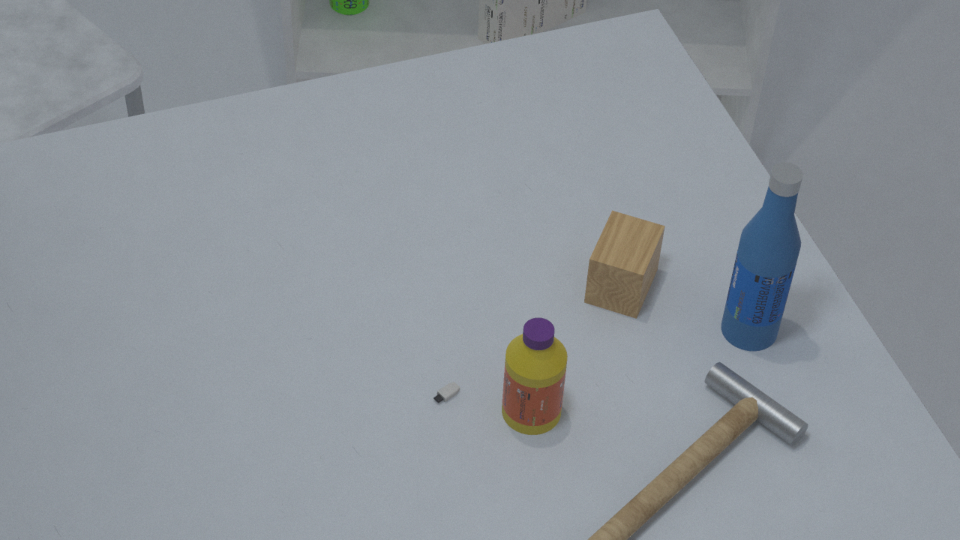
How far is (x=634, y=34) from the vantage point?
2033 millimetres

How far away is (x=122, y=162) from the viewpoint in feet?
6.062

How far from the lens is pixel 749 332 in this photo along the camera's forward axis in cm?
166.8

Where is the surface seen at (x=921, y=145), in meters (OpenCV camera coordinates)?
(0.889, -0.251, 3.251)

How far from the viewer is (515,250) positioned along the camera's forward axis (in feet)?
5.824

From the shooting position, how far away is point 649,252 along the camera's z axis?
1686 millimetres

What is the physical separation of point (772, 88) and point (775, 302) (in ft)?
5.875

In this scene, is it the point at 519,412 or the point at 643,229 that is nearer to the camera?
the point at 519,412

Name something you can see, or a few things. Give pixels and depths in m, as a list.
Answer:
- bottle [764, 265]: 1.593 m

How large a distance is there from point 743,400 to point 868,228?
1.564 meters

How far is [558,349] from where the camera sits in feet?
5.082

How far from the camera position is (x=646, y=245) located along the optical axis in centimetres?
169.2

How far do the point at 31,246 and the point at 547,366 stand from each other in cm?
60.4

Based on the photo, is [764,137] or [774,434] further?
[764,137]

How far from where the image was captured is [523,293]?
5.687 ft

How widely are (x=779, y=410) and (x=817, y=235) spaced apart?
151.9 centimetres

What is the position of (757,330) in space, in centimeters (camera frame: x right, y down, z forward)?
(28.6, 6.2, 166.5)

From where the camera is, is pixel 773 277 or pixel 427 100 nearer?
pixel 773 277
